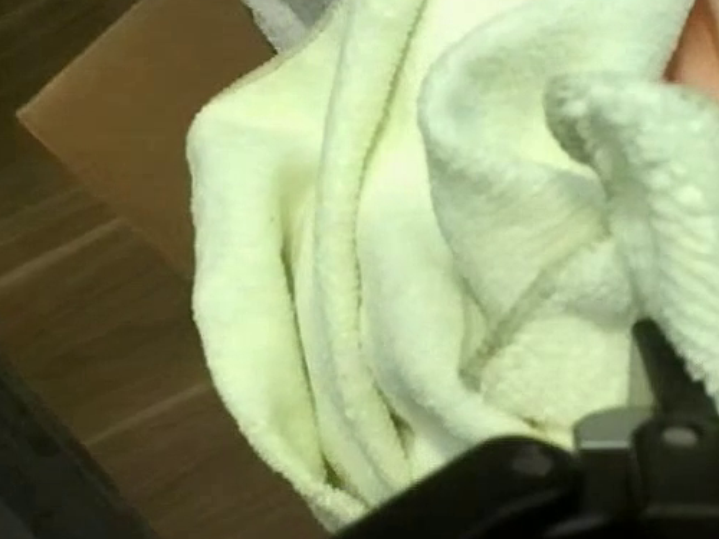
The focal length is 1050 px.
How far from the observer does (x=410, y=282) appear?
16.7 centimetres

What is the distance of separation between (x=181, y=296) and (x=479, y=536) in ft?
2.675

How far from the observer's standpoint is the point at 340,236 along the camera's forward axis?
0.585 feet

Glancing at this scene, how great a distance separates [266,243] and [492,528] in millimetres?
95

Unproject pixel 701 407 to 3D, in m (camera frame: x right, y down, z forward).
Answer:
(0.044, 0.018, 0.133)

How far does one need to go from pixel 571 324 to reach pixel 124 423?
85.7 cm

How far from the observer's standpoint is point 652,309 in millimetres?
147

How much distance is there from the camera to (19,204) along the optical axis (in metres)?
0.880

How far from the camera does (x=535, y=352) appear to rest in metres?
0.154

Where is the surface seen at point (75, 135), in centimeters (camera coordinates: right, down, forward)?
(-14.4, -6.9, 56.9)

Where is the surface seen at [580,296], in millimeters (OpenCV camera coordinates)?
(32, 4, 150)

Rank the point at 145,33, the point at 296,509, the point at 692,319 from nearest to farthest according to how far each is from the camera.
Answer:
the point at 692,319
the point at 145,33
the point at 296,509

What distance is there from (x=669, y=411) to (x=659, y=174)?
0.035 meters

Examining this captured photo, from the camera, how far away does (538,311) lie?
0.502ft

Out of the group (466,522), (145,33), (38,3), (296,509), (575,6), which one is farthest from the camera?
(296,509)

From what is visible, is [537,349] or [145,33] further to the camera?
[145,33]

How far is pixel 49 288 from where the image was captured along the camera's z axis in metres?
0.911

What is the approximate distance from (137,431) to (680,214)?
0.872 m

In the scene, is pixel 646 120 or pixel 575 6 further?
pixel 575 6

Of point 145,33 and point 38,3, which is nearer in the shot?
point 145,33

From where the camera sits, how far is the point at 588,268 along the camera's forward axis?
15.0 cm

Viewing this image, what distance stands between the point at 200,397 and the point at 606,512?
33.53 inches

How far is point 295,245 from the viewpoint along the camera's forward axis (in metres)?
0.193
